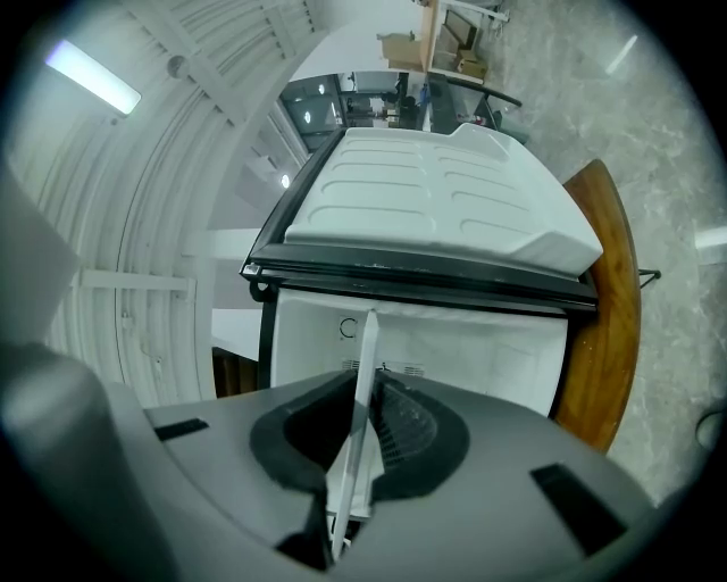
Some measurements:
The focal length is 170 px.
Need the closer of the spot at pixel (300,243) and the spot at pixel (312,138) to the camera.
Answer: The spot at pixel (300,243).
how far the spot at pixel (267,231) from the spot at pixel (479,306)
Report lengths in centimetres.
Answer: 25.3 centimetres.
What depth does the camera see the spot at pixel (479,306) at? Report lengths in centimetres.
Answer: 17.1 centimetres.
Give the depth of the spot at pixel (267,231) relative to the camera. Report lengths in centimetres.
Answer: 17.4 centimetres.
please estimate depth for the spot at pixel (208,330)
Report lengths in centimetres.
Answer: 136.5 centimetres.
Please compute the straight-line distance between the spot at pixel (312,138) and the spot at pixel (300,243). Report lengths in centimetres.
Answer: 785.5 centimetres.
